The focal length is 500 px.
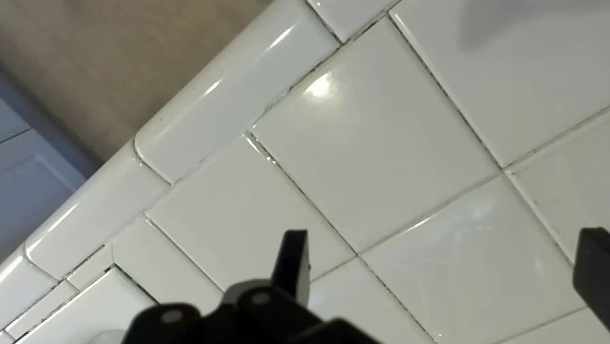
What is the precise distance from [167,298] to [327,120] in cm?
20.8

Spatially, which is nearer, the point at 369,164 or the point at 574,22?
the point at 574,22

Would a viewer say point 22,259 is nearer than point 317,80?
No

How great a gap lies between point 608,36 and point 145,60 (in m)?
1.23

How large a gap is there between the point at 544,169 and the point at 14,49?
1.49 meters

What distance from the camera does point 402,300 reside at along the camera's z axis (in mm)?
340

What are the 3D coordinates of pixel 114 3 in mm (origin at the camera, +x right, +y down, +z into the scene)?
(-458, -409, 1274)

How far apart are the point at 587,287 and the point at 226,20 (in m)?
1.17

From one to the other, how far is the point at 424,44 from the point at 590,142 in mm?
104

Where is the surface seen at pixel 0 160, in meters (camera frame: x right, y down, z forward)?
(-0.763, -0.028, 1.341)

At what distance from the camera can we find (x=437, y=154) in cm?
28.4

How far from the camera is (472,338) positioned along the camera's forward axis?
1.111 ft

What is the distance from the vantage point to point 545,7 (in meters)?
0.23

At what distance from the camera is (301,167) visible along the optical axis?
31.3 cm

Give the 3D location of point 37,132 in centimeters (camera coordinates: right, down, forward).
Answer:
(-73.2, -10.7, 145.7)

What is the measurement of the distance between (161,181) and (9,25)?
129.1cm

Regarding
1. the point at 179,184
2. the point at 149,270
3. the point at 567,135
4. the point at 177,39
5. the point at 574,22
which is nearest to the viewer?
the point at 574,22

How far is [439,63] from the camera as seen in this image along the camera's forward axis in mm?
261

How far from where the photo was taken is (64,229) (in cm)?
39.3

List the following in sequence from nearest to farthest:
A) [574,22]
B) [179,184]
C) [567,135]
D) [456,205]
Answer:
[574,22] → [567,135] → [456,205] → [179,184]

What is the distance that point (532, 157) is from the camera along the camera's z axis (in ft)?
0.88

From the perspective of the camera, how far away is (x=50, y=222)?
1.301 feet

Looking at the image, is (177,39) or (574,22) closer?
(574,22)
